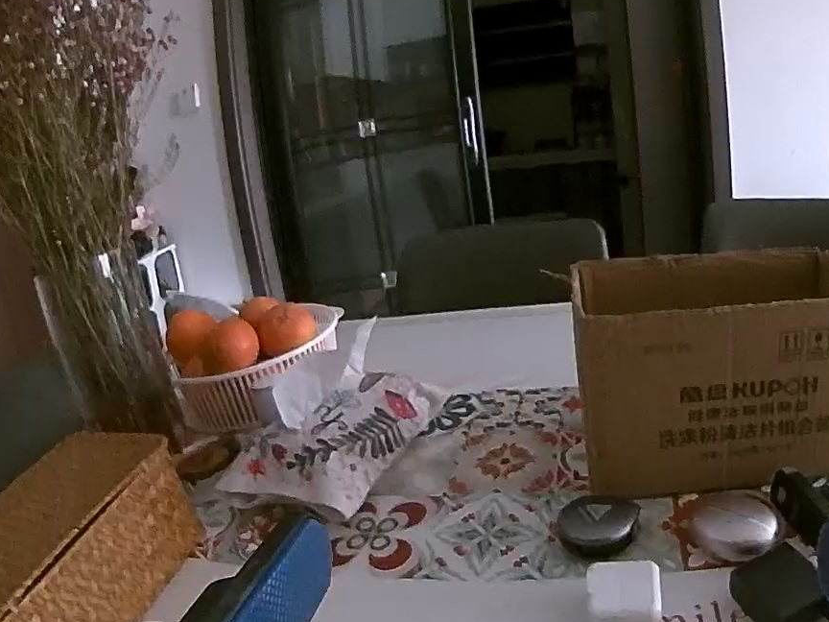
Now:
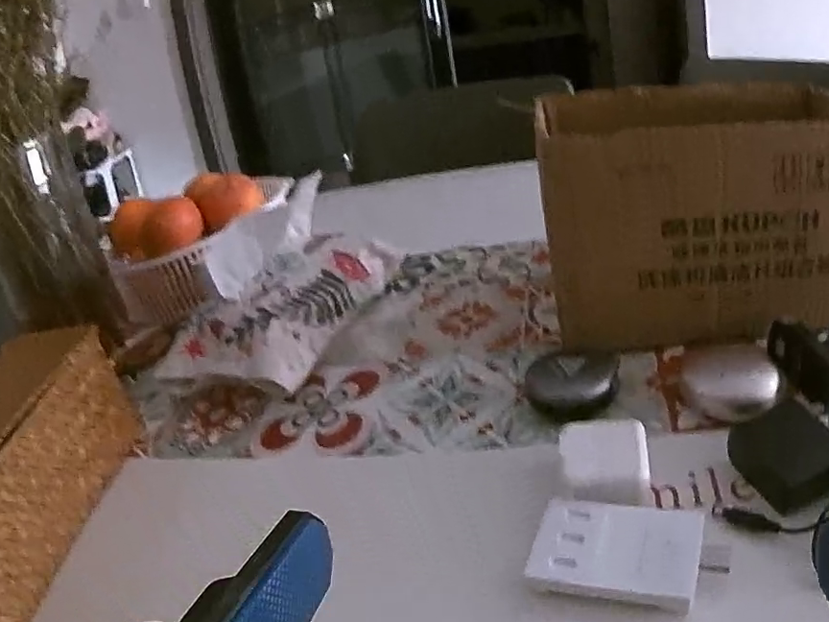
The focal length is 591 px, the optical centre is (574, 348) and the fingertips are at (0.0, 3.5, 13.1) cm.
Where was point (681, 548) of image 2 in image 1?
out of view
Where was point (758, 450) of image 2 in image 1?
[755, 587]
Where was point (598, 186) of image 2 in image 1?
[626, 360]
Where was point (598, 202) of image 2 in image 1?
[626, 375]
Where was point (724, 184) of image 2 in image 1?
[735, 357]
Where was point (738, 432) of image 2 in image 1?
[739, 571]
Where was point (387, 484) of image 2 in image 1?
[433, 604]
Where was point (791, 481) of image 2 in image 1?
[782, 613]
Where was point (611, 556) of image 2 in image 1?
out of view
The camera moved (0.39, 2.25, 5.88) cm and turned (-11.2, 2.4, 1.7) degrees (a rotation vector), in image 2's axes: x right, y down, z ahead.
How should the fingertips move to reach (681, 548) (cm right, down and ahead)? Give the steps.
Match in image 1: out of view, so can't triangulate
Depth by eye ~ 24.4 cm
Right of the camera ~ 4.7 cm
Down from the camera ~ 8.7 cm
From the fingertips = (right, down, depth) - fingertips = (4.7, 8.7, 24.4) - (0.0, 3.5, 13.1) = (4.7, 5.2, 11.3) cm
Would closing now pinch that exact spot? no
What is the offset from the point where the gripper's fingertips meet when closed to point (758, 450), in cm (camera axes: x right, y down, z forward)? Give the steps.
Match in image 1: (755, 587)
Lens distortion: too large to triangulate
Depth by eye ~ 27.4 cm
Right of the camera ~ 8.9 cm
Down from the camera ~ 5.0 cm
From the fingertips = (right, down, depth) - fingertips = (8.9, 5.0, 27.4) - (0.0, 3.5, 13.1) = (8.9, 1.5, 14.3) cm
Would closing now pinch that exact spot? no
